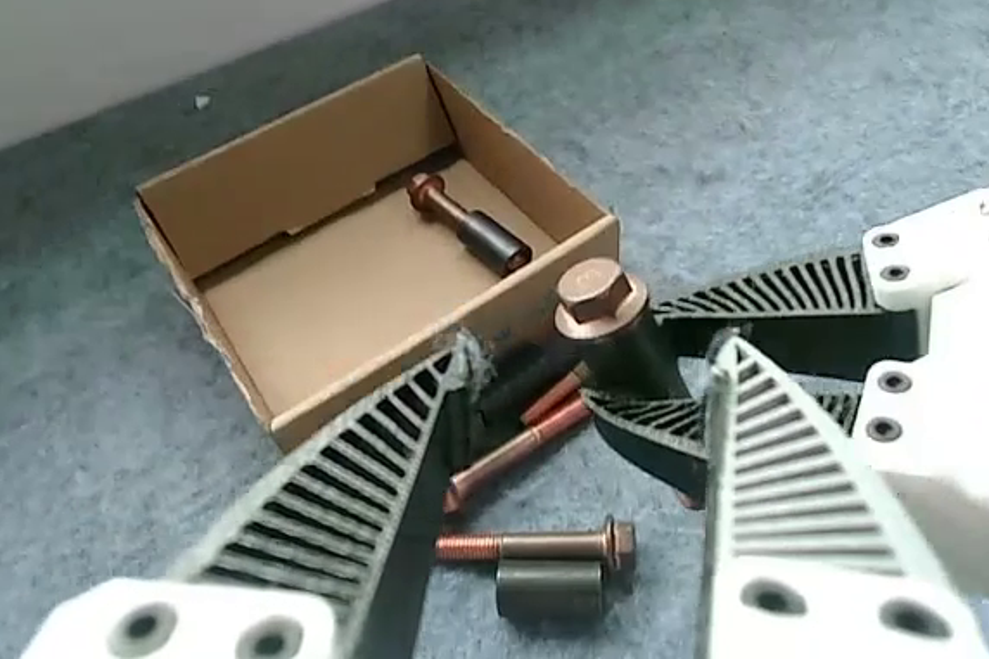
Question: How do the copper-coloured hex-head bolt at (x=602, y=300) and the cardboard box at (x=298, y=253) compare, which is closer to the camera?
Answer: The copper-coloured hex-head bolt

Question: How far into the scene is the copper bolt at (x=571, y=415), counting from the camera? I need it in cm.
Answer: Around 30.0 centimetres

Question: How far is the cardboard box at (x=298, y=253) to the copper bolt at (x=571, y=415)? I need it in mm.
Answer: Around 161 millimetres

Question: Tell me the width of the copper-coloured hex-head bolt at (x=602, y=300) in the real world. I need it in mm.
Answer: Around 19 millimetres

